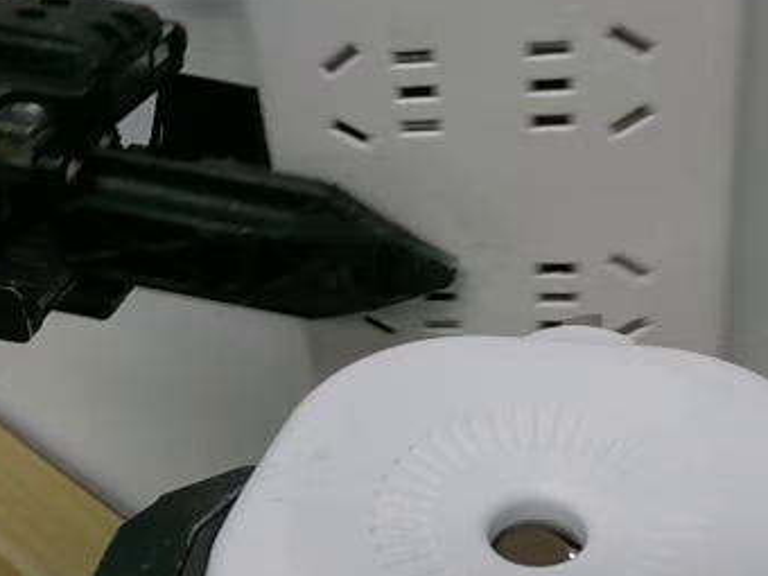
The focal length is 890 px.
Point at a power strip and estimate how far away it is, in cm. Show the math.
Location: (498, 39)
Edges: (267, 115), (732, 115)
Size in the image = 732 - 267 = 465 px
True size: about 8.6 cm
Distance from the camera = focal length * true size / size in the image = 890 * 8.6 / 465 = 16.5 cm
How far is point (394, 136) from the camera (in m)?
0.166
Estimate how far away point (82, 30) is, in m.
0.174
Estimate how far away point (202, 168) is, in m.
0.165
